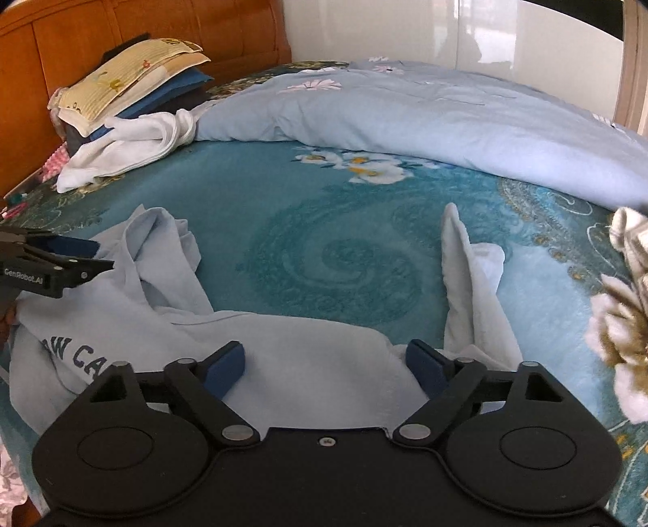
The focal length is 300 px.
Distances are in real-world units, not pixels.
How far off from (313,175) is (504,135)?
10.41 inches

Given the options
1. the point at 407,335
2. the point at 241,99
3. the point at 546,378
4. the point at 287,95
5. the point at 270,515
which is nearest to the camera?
the point at 270,515

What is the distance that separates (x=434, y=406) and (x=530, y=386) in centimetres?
3.8

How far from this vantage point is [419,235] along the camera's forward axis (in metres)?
0.259

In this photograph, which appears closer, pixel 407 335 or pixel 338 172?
pixel 407 335

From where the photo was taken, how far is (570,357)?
15.1 cm

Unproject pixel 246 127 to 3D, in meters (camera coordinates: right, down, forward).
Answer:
(-0.141, -0.244, 0.460)

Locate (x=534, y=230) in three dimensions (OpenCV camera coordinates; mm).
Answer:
(210, -42, 256)

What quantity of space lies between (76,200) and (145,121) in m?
0.198

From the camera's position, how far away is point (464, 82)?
693 mm

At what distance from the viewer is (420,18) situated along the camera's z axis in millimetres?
1193

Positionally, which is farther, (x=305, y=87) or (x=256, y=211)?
(x=305, y=87)

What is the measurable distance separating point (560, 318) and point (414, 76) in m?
0.815

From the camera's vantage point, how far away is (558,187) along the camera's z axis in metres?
0.309

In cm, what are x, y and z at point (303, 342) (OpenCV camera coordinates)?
(-1.3, 3.4, 14.3)

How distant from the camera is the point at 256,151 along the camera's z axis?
1.449 feet

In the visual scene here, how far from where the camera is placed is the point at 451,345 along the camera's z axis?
152 millimetres

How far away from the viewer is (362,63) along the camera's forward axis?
1.016m

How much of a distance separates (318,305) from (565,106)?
3.504 feet

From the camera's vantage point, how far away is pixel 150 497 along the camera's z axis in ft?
0.106

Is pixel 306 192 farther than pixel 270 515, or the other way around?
pixel 306 192

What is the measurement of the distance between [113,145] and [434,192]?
65.9 centimetres

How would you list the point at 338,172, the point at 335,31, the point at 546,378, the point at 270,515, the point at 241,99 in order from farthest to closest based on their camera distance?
the point at 335,31 > the point at 241,99 > the point at 338,172 > the point at 546,378 > the point at 270,515
